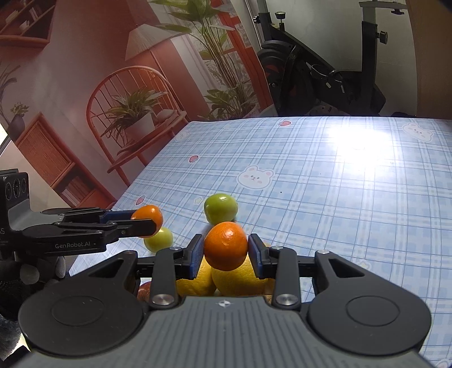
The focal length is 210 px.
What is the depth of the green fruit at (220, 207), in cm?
30.9
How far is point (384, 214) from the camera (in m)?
0.209
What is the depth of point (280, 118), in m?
0.486
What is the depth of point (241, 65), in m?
1.000
